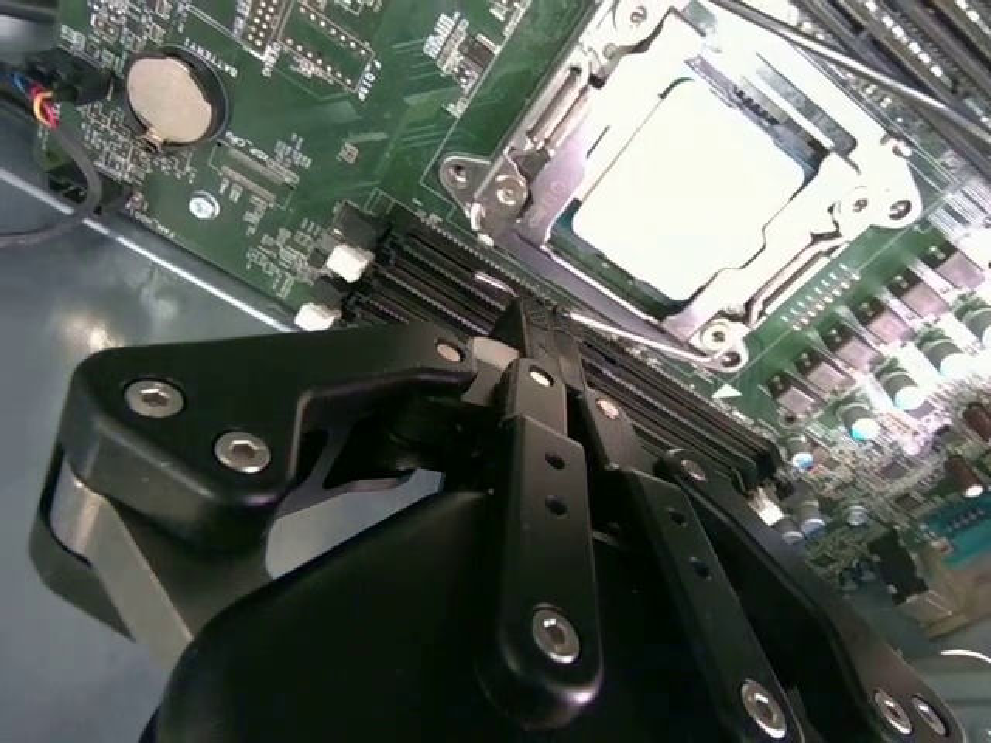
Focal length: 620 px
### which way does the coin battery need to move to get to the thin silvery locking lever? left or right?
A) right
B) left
A

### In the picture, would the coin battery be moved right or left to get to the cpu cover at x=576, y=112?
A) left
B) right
B

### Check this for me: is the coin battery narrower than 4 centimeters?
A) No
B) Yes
B

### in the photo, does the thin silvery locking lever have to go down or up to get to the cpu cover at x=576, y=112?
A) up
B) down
A

